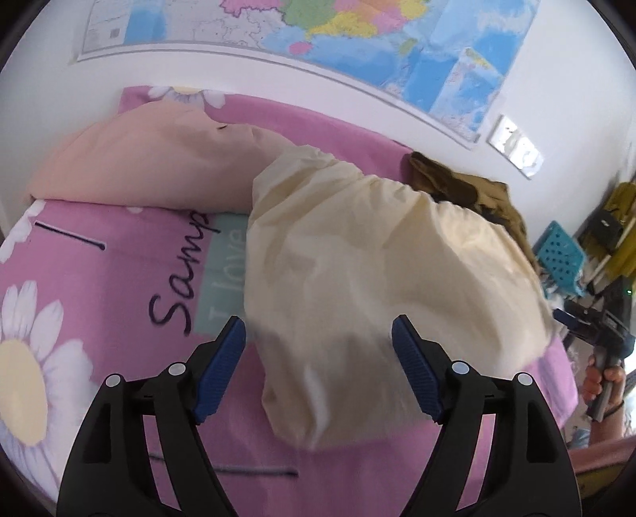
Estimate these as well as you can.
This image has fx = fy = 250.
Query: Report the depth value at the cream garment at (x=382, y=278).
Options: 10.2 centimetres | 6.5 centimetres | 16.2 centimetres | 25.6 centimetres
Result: 16.2 centimetres
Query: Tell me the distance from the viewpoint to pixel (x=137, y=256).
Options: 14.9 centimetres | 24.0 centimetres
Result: 14.9 centimetres
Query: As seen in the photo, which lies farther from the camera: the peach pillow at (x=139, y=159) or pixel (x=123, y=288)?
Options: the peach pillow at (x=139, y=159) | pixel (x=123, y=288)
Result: the peach pillow at (x=139, y=159)
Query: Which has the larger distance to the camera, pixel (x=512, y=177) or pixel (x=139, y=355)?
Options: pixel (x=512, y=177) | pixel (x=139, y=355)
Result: pixel (x=512, y=177)
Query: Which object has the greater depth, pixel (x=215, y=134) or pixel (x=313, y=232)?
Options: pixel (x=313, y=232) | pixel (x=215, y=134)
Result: pixel (x=215, y=134)
